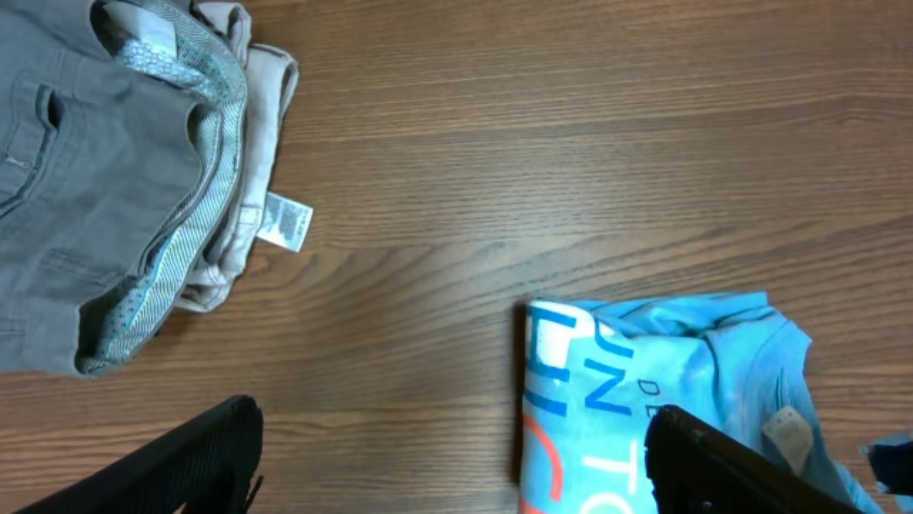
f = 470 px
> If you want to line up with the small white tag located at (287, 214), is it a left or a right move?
left
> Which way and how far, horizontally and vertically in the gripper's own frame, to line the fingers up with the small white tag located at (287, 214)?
Go 13.4 cm to the left and 5.7 cm down.
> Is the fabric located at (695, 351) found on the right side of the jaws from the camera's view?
yep
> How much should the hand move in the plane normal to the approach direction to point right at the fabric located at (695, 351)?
The in-plane displacement from the gripper axis to the fabric located at (695, 351) amounts to 16.0 cm to the right and 12.2 cm down.
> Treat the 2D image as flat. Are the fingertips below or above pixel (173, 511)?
The fingertips appear above pixel (173, 511) in the 2D image.
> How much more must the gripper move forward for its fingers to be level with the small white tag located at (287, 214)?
Still 26.9 cm.
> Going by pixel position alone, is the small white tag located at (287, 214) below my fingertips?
Nope.
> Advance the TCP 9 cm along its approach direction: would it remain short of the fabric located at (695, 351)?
yep
